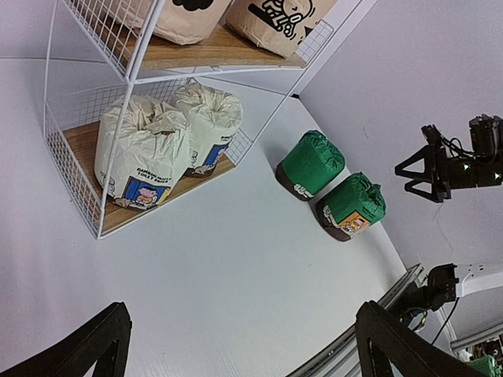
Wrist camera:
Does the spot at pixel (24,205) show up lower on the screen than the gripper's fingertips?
no
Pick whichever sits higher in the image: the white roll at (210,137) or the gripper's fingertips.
the white roll at (210,137)
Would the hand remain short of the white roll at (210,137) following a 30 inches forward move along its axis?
no
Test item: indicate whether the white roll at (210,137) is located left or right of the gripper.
left
